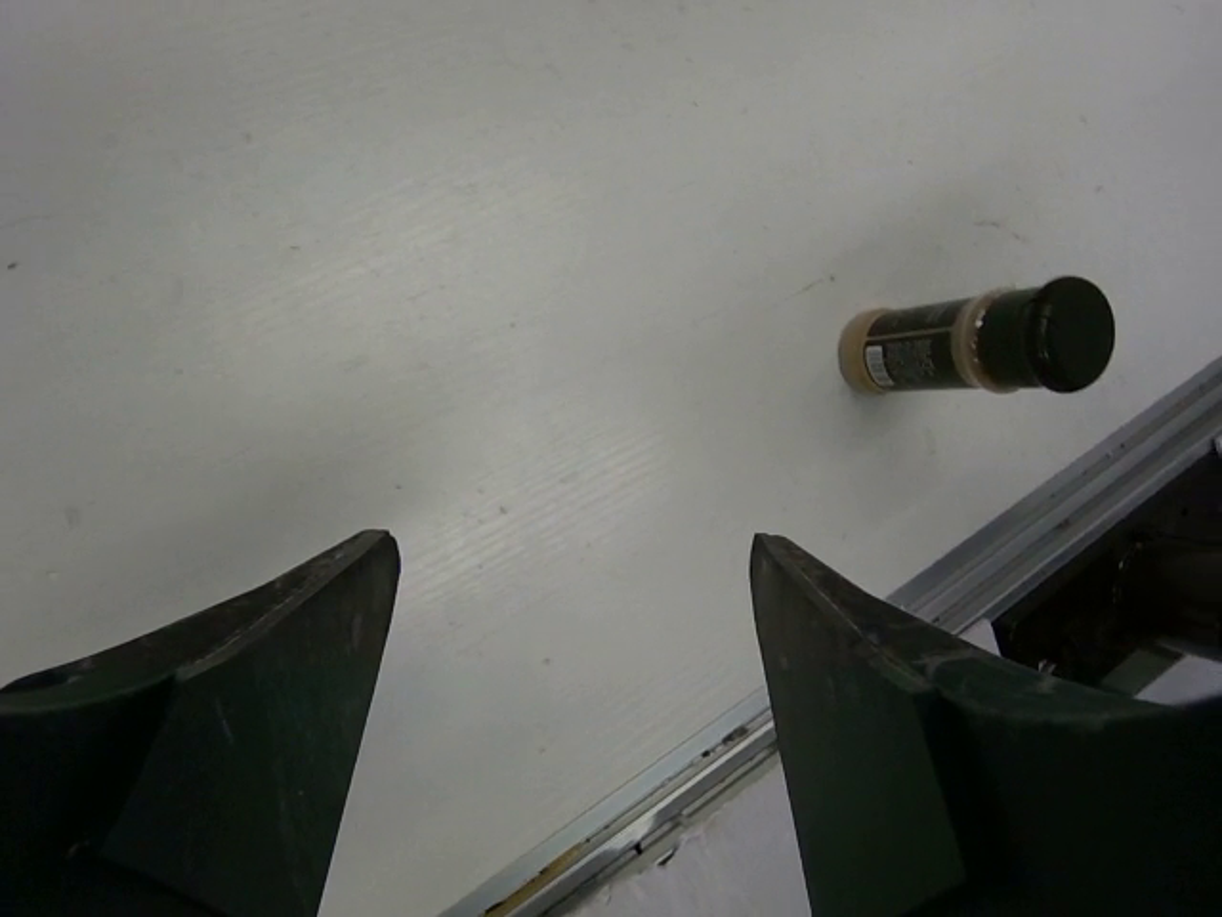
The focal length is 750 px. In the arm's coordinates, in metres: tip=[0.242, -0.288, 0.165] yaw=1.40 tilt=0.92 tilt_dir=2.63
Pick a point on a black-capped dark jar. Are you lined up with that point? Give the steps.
Black-capped dark jar: pixel (1045, 335)
Going straight down, the gripper lands at: (431, 498)
Error right in the picture ≈ 0.187 m
Error up in the picture ≈ 0.059 m
Picture right, in the arm's axes = (cos(yaw), sin(yaw)) = (cos(1.40), sin(1.40)) = (0.170, 0.985)
Picture up, in the arm's axes = (-sin(yaw), cos(yaw)) = (-0.985, 0.170)
Move = error right * picture right + error up * picture up = 0.187 * (0.170, 0.985) + 0.059 * (-0.985, 0.170) = (-0.026, 0.194) m
New position = tip + move = (0.242, -0.288) + (-0.026, 0.194) = (0.216, -0.094) m
Distance to move = sqrt((-0.026)^2 + 0.194^2) = 0.196 m
Lined up (within 0.02 m)? 0.196 >= 0.02, so no
